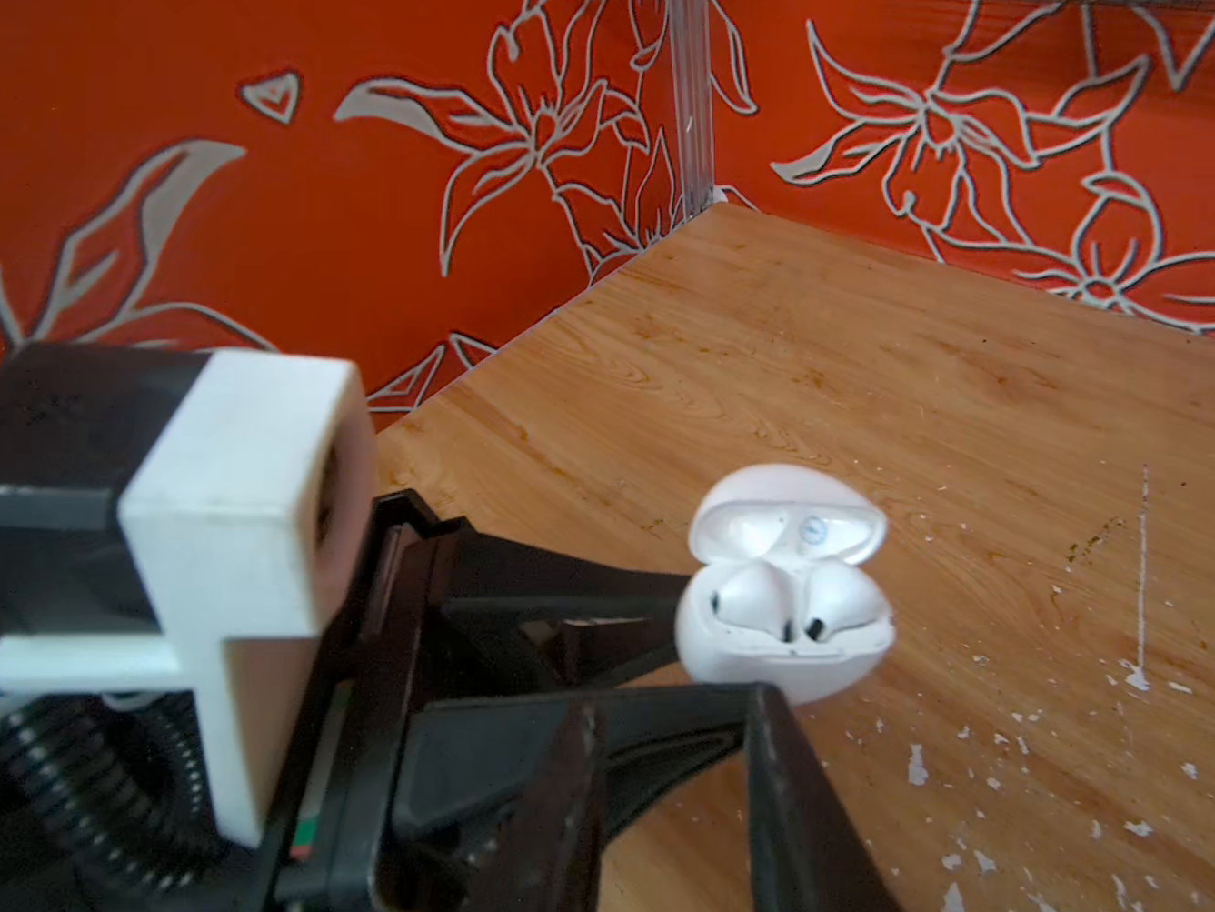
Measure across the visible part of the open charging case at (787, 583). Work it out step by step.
True size ~ 4.3 cm
Opposite edges: (699, 570), (885, 599)
Apparent size = sqrt((885 - 699)**2 + (599 - 570)**2) = 188 px
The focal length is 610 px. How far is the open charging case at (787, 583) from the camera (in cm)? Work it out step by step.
Distance = focal length * true size / apparent size = 610 * 4.3 / 188 = 14.0 cm
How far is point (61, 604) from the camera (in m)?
0.083
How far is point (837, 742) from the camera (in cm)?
33.7
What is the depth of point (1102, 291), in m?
0.631
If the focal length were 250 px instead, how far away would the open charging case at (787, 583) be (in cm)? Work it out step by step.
Distance = focal length * true size / apparent size = 250 * 4.3 / 188 = 5.7 cm
